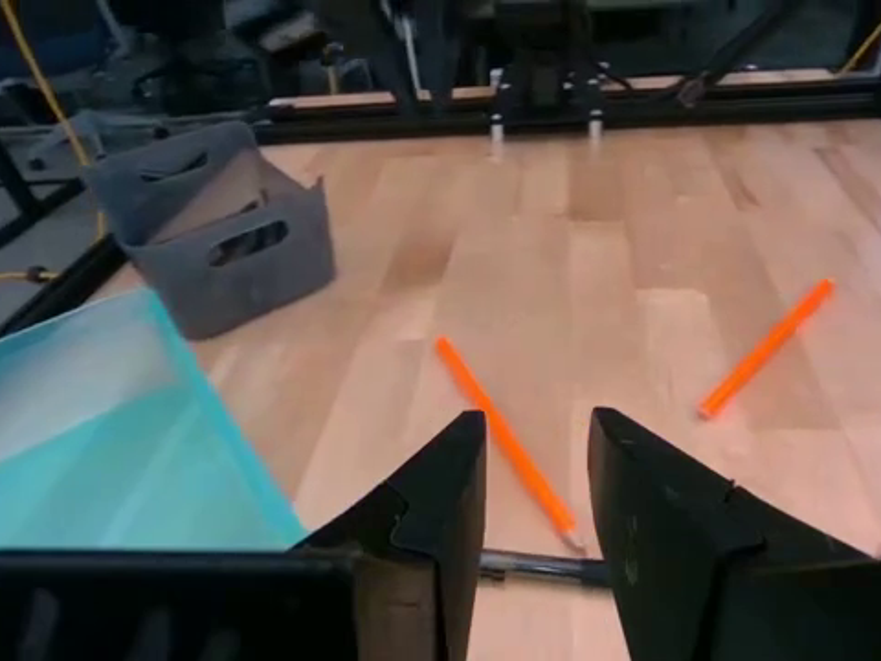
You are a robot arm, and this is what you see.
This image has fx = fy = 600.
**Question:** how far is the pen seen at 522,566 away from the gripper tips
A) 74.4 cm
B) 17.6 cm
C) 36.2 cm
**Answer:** B

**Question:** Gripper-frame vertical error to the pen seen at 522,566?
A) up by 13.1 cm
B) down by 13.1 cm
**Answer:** B

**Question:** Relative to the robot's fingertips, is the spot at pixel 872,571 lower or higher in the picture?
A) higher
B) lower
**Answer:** B

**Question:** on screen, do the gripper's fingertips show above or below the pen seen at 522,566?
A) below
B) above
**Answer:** B

